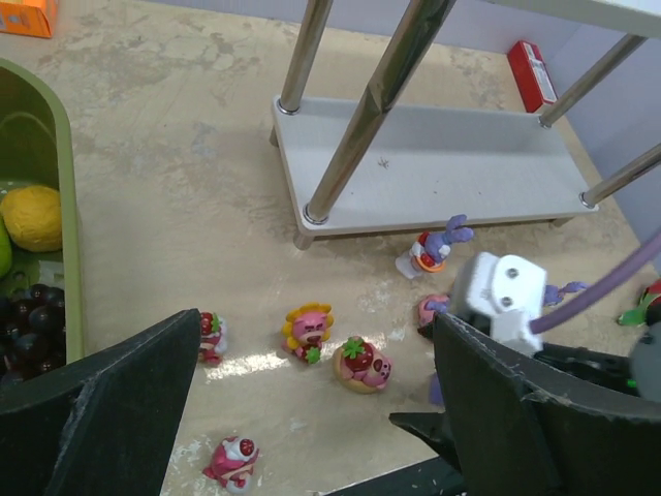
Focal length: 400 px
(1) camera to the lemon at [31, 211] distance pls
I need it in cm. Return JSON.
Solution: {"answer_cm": 34.0}
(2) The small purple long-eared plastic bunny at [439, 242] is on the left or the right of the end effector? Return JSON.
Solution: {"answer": "right"}
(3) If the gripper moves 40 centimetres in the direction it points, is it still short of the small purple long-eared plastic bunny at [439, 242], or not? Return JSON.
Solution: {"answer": false}
